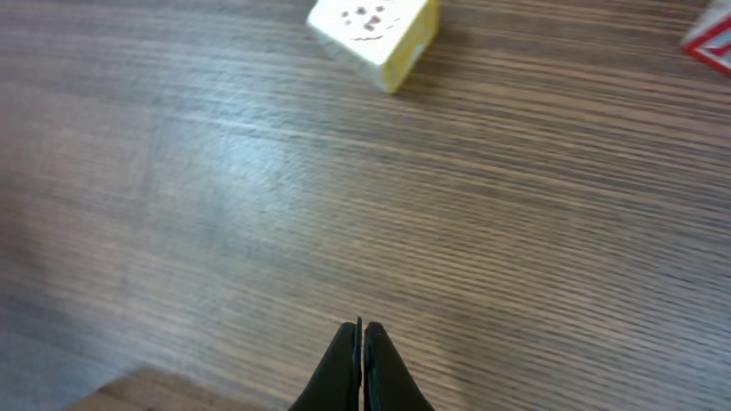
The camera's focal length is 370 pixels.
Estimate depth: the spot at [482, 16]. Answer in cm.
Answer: I'd estimate 13.8 cm.
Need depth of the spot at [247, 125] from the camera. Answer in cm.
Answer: I'd say 15.6 cm.
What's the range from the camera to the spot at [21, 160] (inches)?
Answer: Roughly 7.1 in.
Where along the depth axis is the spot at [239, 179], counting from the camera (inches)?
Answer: The depth is 6.2 in.
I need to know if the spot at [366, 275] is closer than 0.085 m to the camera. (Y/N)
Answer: N
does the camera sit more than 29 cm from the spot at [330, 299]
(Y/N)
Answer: N
